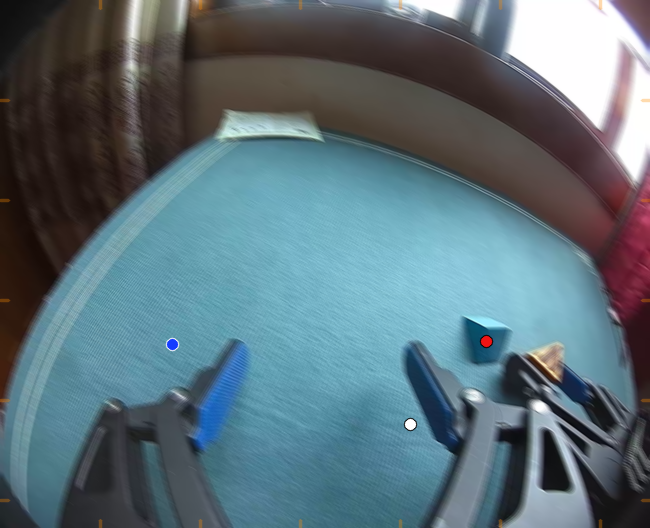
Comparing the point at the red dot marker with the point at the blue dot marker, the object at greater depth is the point at the red dot marker.
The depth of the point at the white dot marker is 4.5in.
